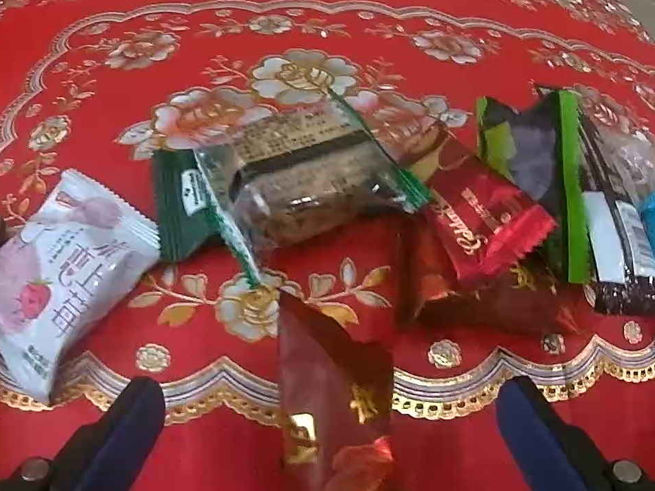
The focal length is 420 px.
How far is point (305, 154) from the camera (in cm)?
14.2
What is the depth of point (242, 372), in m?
0.137
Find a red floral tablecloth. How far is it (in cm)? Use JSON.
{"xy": [336, 14], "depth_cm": 26.1}
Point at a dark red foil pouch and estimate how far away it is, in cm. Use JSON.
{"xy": [336, 427], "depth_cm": 9.4}
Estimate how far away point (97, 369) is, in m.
0.131
